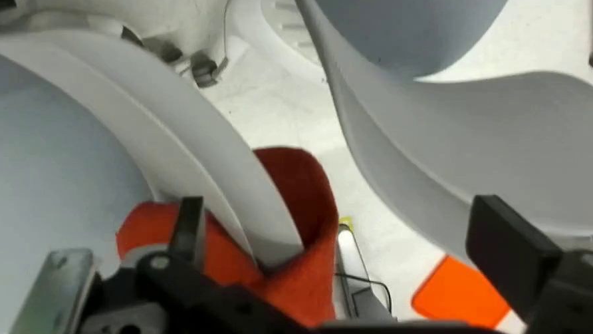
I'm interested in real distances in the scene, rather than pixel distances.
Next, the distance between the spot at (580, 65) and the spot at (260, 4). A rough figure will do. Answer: 1.4 metres.
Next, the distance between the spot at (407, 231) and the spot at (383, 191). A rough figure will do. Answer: 1.3 metres.
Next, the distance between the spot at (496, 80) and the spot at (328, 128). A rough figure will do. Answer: 0.7 metres.
